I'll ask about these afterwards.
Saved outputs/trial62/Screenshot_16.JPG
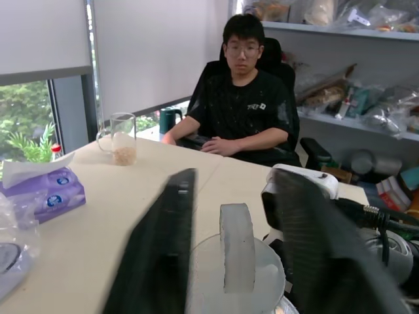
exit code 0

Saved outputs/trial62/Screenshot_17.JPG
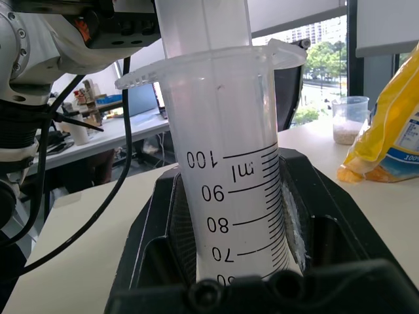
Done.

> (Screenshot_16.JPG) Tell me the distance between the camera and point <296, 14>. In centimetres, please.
142.2 centimeters
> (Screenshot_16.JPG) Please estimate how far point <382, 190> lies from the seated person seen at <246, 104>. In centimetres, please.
94.7 centimeters
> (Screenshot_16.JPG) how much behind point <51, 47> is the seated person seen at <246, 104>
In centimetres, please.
33.4 centimeters
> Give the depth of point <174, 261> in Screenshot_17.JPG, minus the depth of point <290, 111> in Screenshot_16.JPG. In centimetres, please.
-106.2 centimeters
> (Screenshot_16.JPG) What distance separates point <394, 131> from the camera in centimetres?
133.1 centimeters
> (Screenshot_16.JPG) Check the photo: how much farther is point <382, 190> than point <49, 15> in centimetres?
65.9 centimeters
